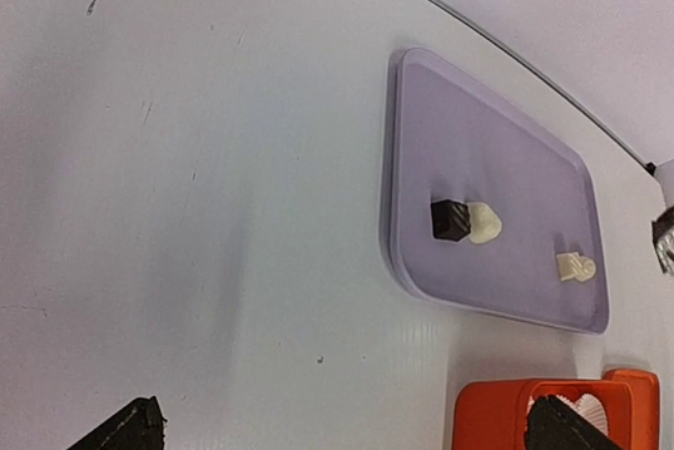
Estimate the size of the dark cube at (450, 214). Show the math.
True size ≈ 2.9 cm
Endpoints: (449, 200), (452, 240)
Apparent size = √((452 - 449)² + (240 - 200)²) = 40 px
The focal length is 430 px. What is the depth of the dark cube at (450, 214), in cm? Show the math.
Distance = focal length · true size / apparent size = 430 · 2.9 / 40 = 31.2 cm
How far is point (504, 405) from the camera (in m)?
0.237
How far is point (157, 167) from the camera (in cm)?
21.3
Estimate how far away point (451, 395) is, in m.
0.269
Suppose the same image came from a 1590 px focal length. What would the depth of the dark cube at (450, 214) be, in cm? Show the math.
Distance = focal length · true size / apparent size = 1590 · 2.9 / 40 = 115.3 cm
